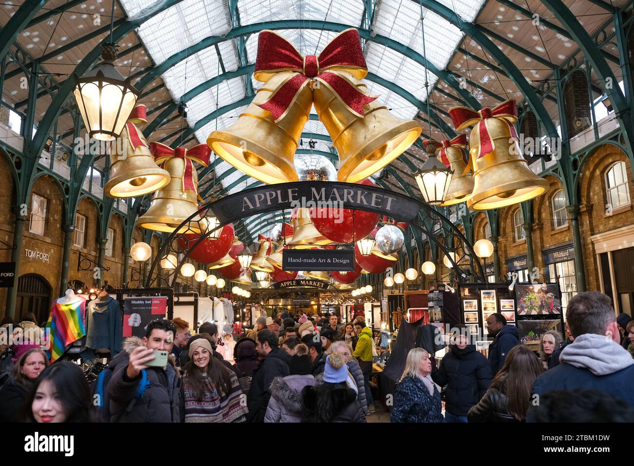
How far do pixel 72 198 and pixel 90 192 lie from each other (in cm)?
174

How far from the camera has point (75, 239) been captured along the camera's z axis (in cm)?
1612

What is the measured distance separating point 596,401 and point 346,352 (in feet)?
10.9

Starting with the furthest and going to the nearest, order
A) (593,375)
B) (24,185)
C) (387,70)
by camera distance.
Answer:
(387,70) > (24,185) > (593,375)

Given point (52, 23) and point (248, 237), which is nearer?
point (52, 23)

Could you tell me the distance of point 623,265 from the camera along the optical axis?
11.0 metres

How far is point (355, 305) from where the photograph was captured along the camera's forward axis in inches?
1020

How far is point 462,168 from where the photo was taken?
5164 mm

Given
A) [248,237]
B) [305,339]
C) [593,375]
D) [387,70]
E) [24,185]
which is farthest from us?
[248,237]

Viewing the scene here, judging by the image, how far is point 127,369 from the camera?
2.24 metres

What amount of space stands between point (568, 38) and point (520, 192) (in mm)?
10009

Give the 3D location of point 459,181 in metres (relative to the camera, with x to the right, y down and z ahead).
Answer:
(1.59, -0.58, 5.05)

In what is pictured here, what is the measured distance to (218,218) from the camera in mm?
6117

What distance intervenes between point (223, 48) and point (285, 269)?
1272cm

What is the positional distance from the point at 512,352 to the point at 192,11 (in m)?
13.7

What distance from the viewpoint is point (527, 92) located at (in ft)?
39.5

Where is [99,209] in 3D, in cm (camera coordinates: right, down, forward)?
(-844, -92, 1748)

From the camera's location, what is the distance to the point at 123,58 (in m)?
13.7

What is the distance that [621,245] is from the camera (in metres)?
10.8

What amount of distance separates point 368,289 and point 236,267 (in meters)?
15.7

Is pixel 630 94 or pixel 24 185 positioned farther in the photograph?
pixel 24 185

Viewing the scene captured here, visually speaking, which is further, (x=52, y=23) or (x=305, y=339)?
(x=52, y=23)

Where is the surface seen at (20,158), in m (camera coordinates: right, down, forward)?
(-8.00, -2.01, 12.15)
